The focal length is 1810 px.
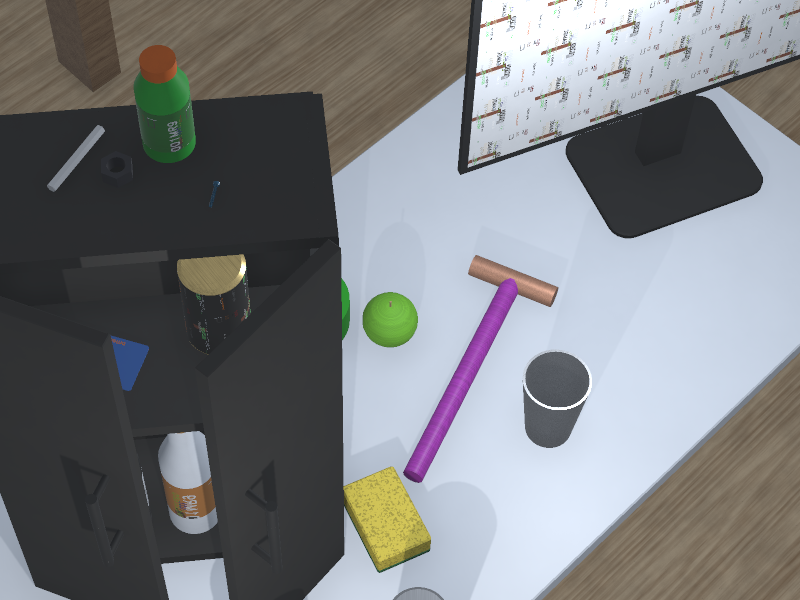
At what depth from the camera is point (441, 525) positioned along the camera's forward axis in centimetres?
207.2

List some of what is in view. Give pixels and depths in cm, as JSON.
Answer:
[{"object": "bottle", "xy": [188, 482], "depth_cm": 193.2}, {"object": "hammer", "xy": [475, 353], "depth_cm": 216.5}]

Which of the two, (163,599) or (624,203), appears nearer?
(163,599)

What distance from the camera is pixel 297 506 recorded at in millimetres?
1814

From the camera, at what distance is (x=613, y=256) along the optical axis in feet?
7.46

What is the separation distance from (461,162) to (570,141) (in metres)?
0.27

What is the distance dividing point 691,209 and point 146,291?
78.9cm

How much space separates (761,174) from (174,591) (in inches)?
36.44

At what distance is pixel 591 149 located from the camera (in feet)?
7.71

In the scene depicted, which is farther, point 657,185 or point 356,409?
point 657,185

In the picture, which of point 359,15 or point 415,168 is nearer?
point 415,168

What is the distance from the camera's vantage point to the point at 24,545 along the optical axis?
6.297 ft

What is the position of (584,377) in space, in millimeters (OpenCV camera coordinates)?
(211, 89, 2064)

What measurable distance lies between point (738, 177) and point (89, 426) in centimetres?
105.7

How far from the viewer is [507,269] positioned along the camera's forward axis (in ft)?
7.32

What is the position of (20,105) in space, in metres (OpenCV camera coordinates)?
(-0.743, -0.381, 3.537)

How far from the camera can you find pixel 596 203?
7.569 feet

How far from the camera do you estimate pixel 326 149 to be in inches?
61.78
